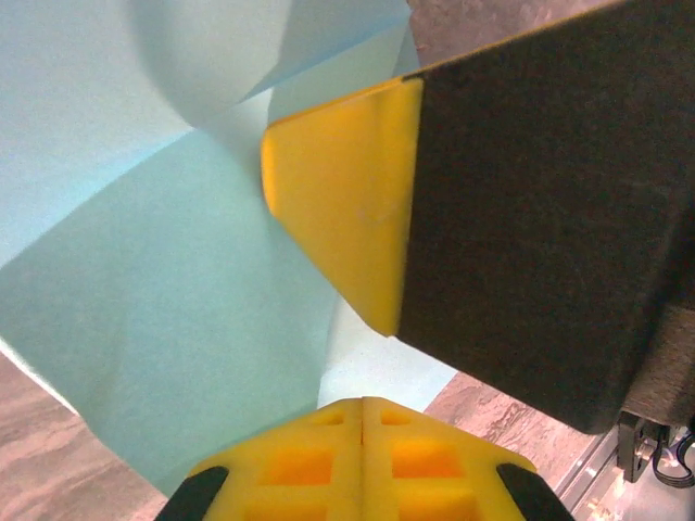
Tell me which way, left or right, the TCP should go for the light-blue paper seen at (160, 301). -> left
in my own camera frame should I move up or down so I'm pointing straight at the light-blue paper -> up
